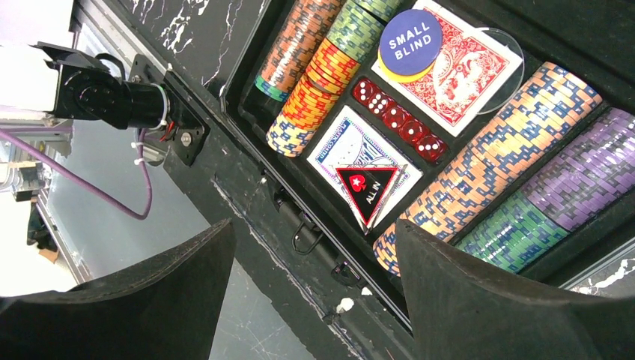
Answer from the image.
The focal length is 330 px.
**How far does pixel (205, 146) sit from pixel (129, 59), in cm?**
22.6

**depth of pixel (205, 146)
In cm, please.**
44.4

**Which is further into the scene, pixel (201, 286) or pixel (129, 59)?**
pixel (129, 59)

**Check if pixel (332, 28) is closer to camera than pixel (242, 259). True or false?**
True.

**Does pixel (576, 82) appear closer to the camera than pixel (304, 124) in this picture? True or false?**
True.

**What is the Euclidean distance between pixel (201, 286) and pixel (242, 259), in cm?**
32.7

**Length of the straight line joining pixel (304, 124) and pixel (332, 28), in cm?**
8.4

